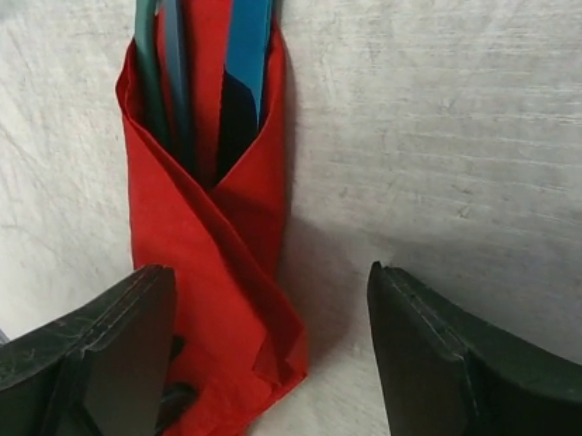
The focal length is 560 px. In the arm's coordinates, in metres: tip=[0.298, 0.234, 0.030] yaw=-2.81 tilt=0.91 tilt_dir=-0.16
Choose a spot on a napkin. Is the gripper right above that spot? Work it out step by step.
Napkin: pixel (214, 231)
Going straight down, the gripper lands at: (328, 236)
Error right in the image: about -0.023 m
Error up in the image: about 0.001 m
Image right, in the arm's axes = (cos(yaw), sin(yaw)) = (cos(-2.81), sin(-2.81)) = (-0.946, -0.326)
Image up, in the arm's axes = (-sin(yaw), cos(yaw)) = (0.326, -0.946)
Move = error right * image right + error up * image up = -0.023 * (-0.946, -0.326) + 0.001 * (0.326, -0.946) = (0.022, 0.007) m
Goal = tip + move = (0.298, 0.234) + (0.022, 0.007) = (0.320, 0.241) m
Distance to move = sqrt(0.022^2 + 0.007^2) = 0.023 m
Lined up (within 0.02 m)? 0.023 >= 0.02, so no
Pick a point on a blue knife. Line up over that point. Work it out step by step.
Blue knife: pixel (242, 117)
Going straight down, the gripper lands at: (328, 236)
Error right in the image: about -0.032 m
Error up in the image: about 0.029 m
Image right, in the arm's axes = (cos(yaw), sin(yaw)) = (cos(-2.81), sin(-2.81)) = (-0.946, -0.326)
Image up, in the arm's axes = (-sin(yaw), cos(yaw)) = (0.326, -0.946)
Move = error right * image right + error up * image up = -0.032 * (-0.946, -0.326) + 0.029 * (0.326, -0.946) = (0.040, -0.017) m
Goal = tip + move = (0.298, 0.234) + (0.040, -0.017) = (0.338, 0.217) m
Distance to move = sqrt(0.040^2 + (-0.017)^2) = 0.043 m
Lined up already (within 0.02 m)? 0.043 >= 0.02, so no
